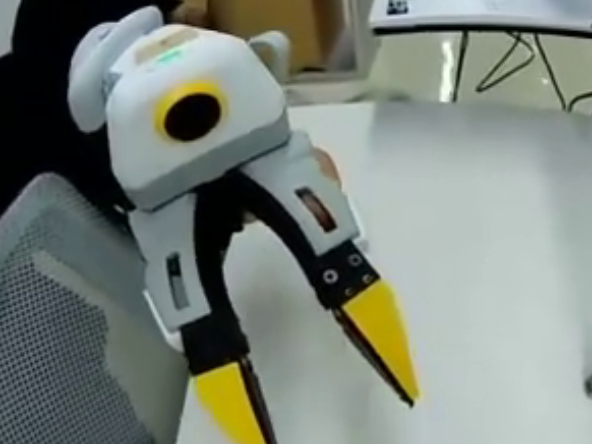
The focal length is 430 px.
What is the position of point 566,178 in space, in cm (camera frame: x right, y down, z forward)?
(24.9, -5.5, 35.2)

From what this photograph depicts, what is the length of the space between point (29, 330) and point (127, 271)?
0.085 meters

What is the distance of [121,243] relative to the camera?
294mm

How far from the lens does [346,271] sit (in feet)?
0.561

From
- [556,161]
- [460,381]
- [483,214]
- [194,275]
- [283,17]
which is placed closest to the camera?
[194,275]

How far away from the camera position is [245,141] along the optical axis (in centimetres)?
18.1

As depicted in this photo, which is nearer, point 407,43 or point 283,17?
point 283,17

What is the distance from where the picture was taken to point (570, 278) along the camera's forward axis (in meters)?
0.279

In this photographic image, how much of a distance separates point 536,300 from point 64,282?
1.086ft

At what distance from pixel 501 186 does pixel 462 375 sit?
189 mm

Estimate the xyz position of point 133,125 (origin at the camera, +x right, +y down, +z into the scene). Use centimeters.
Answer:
(-6.2, -3.9, 15.4)

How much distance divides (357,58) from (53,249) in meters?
2.043

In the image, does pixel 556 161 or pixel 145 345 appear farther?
pixel 556 161

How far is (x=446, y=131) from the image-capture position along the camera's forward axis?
0.429 metres

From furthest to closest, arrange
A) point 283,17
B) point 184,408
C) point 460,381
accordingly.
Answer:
point 283,17 > point 184,408 > point 460,381

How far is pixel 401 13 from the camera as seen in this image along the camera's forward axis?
34.6cm

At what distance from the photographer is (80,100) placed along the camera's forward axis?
16.2 centimetres

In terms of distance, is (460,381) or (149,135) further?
(460,381)

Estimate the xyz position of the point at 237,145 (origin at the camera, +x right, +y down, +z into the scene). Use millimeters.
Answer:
(-26, -33, 181)

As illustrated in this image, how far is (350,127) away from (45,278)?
335 millimetres

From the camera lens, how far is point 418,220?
350 mm

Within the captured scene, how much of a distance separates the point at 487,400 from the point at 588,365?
0.262 ft

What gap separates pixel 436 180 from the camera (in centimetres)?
38.0
